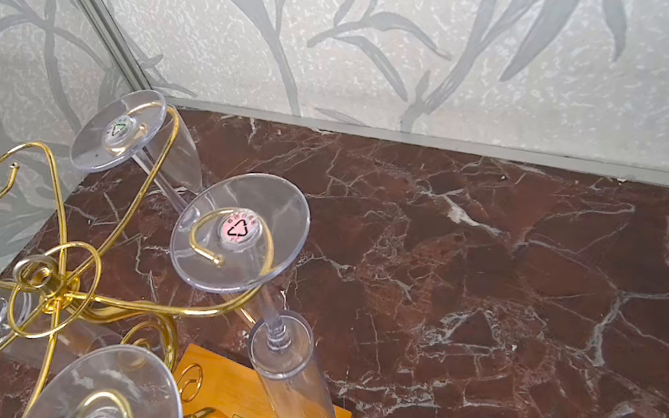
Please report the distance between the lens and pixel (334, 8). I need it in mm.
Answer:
620 mm
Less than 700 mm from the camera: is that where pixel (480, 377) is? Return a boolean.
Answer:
true
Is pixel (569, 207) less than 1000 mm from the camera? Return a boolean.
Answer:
true
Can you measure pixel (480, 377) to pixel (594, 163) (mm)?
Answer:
308 mm
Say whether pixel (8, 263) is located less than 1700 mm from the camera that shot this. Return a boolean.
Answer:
true
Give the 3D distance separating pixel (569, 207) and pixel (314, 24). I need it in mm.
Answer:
407 mm
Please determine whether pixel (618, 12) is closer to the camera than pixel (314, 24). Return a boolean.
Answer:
true
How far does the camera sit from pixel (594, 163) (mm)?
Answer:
616 mm
